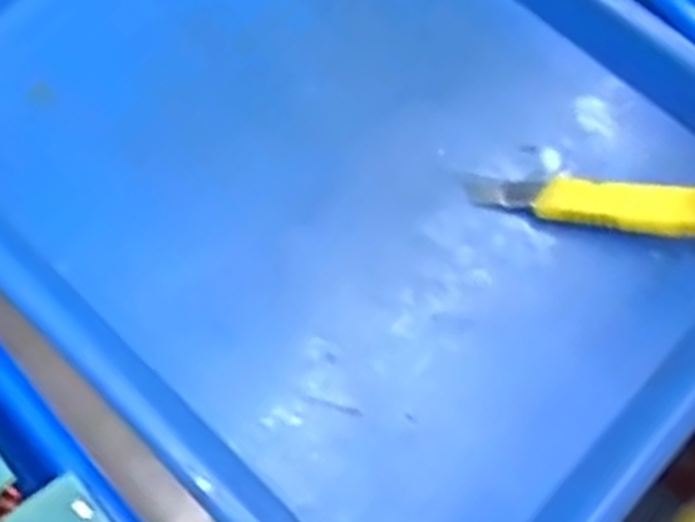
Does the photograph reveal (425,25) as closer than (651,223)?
No

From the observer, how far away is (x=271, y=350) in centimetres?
36.0

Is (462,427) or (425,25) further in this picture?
(425,25)

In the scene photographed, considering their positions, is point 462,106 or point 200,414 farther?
point 462,106

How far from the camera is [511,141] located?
0.39 m

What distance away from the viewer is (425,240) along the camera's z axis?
37.2 cm

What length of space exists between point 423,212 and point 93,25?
164 mm

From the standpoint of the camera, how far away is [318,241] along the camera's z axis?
14.85 inches

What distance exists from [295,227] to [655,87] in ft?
0.50

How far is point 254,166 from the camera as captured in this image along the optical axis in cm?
39.2

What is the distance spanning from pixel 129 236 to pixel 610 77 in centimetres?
20.2

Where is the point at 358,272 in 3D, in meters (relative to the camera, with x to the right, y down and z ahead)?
(0.004, 0.004, 0.371)

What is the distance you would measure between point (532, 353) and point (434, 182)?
77 mm

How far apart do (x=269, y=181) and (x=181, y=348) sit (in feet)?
0.25

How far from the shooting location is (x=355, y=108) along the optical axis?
39.6 cm

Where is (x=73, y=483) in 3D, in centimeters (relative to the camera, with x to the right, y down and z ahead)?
(-8.5, 6.9, 30.8)

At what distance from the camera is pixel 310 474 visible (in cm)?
34.2

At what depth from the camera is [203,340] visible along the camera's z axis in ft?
1.19

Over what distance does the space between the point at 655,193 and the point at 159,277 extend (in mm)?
188

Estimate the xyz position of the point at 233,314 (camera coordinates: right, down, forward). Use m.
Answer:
(-0.043, 0.020, 0.368)

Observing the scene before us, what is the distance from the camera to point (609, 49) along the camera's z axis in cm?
37.9
